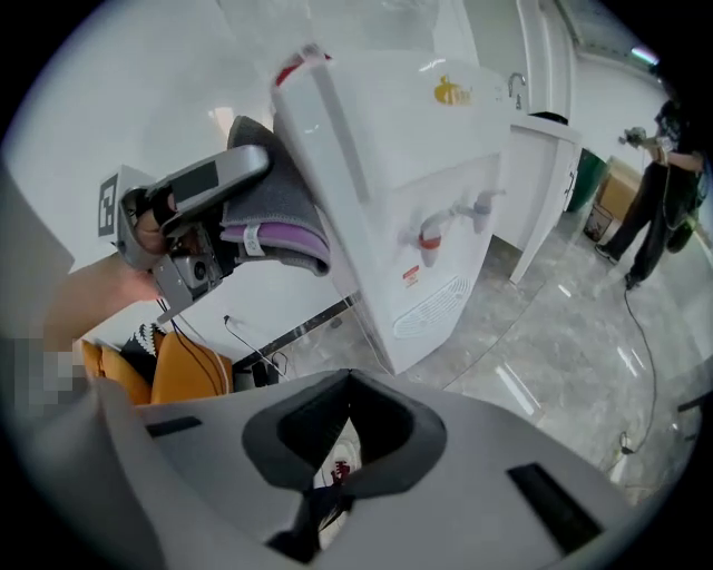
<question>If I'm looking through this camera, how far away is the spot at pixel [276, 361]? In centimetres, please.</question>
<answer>84.3 centimetres</answer>
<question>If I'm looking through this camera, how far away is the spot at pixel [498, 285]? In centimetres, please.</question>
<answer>72.0 centimetres</answer>
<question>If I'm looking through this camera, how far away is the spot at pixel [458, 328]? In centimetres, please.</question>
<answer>66.2 centimetres</answer>
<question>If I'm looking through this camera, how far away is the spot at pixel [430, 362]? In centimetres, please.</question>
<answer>61.8 centimetres</answer>
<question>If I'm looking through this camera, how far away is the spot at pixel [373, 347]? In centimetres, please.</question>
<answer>77.4 centimetres</answer>
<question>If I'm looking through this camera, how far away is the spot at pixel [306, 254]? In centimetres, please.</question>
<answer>13.4 centimetres</answer>
